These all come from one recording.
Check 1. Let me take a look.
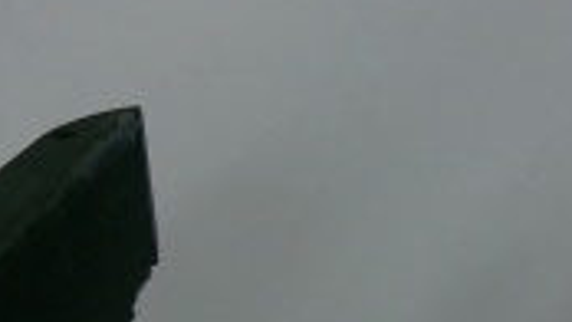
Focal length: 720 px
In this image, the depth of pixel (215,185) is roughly 236 mm.
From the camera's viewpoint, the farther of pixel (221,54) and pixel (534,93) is pixel (221,54).
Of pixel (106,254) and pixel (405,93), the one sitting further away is pixel (405,93).
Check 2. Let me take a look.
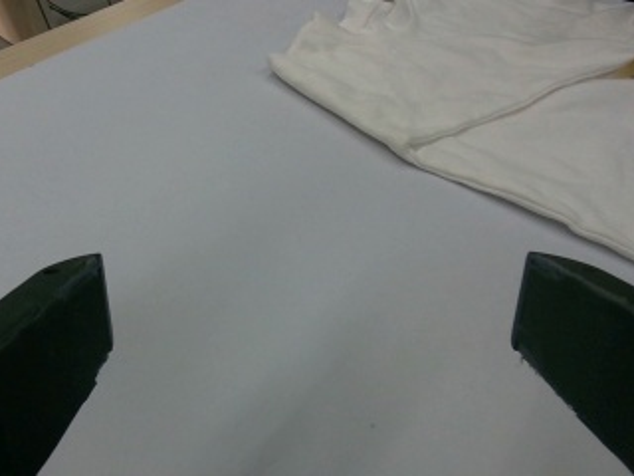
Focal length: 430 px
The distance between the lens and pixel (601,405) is 77 mm.
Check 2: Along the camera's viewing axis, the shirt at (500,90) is 307 mm out.
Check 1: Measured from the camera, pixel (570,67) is 239 mm away.
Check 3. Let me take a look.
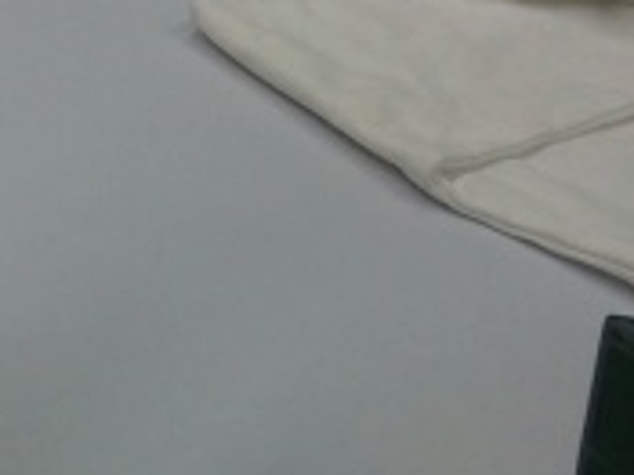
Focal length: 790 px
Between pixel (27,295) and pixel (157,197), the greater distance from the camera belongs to pixel (157,197).
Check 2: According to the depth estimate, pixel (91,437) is 156 mm from the camera.
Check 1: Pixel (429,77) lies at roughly 247 mm from the camera.
